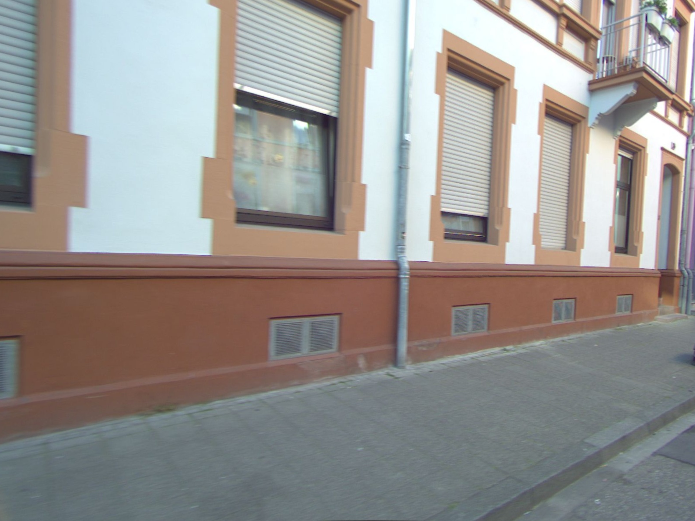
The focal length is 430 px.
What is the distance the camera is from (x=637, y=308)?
31.2 feet

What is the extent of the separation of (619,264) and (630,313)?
1.18 meters

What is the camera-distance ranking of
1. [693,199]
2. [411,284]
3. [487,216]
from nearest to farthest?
1. [411,284]
2. [487,216]
3. [693,199]

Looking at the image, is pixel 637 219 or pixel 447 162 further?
pixel 637 219

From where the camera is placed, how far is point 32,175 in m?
3.09

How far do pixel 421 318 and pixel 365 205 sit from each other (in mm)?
1543

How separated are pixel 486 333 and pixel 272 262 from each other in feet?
11.5

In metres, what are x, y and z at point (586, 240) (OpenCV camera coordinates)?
(4.60, -0.36, 7.96)

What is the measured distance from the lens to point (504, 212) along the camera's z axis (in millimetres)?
6304

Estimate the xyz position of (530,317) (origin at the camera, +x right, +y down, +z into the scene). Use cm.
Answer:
(297, 89, 679)

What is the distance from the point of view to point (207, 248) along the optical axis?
151 inches

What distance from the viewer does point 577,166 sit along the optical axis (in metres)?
7.63

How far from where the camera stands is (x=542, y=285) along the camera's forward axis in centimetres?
699

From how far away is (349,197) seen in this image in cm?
463

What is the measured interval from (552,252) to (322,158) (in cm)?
465

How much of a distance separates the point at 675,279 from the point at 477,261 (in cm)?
867

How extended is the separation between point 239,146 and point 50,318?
2.23 metres

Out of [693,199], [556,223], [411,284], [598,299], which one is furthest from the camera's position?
[693,199]

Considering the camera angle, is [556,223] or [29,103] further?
[556,223]

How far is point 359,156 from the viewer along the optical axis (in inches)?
184

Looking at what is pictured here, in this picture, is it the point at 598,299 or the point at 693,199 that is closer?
the point at 598,299

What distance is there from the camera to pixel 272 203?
4719 mm

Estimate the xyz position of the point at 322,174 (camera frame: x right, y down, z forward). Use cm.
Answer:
(-28, -92, 478)
